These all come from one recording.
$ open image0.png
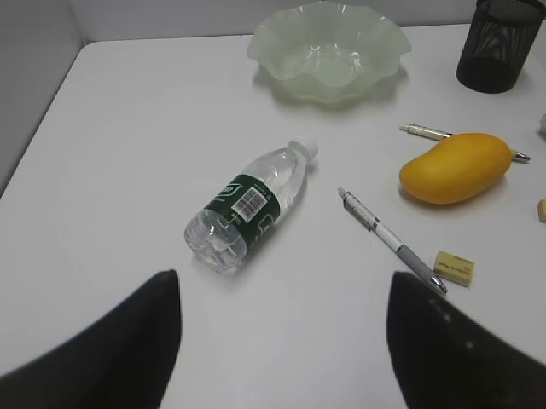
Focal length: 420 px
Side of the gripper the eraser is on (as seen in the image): right
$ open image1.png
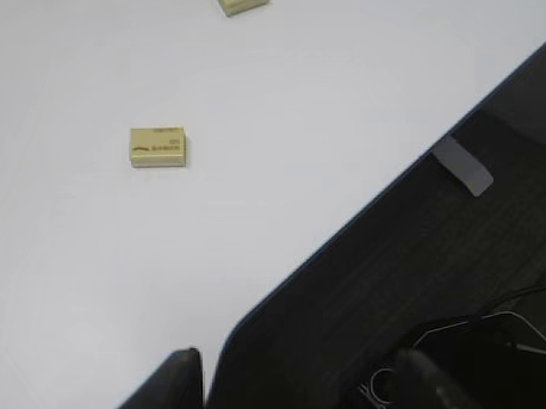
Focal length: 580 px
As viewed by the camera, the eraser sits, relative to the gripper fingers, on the left.
